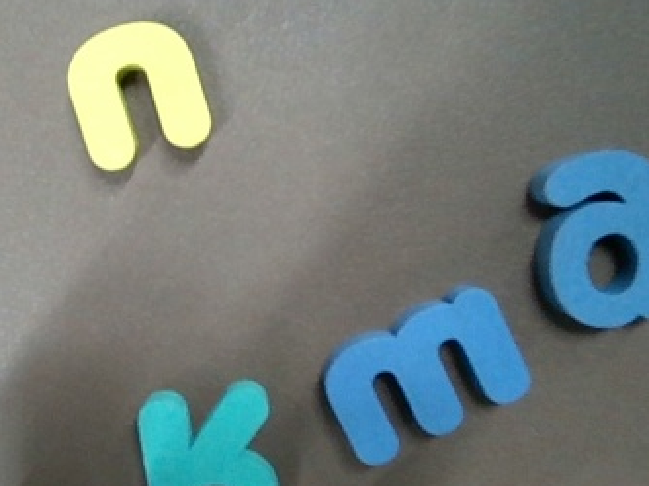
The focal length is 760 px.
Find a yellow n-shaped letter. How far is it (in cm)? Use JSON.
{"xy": [153, 49], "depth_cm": 13.6}
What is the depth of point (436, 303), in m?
0.144
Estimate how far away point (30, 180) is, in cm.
14.7
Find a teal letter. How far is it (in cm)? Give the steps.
Pixel: (188, 471)
Opposite edges: (147, 481), (267, 464)
Apparent span = √((267 - 147)² + (481 - 464)²) = 121 px
Physical span ≈ 2.4 cm
Depth = focal length × physical span / apparent span = 760 × 2.4 / 121 = 15.1 cm
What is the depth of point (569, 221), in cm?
14.0
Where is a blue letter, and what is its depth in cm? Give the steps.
Pixel: (466, 319)
Opposite edges: (399, 323), (451, 430)
Apparent span = √((451 - 399)² + (430 - 323)²) = 119 px
Physical span ≈ 2.4 cm
Depth = focal length × physical span / apparent span = 760 × 2.4 / 119 = 15.3 cm
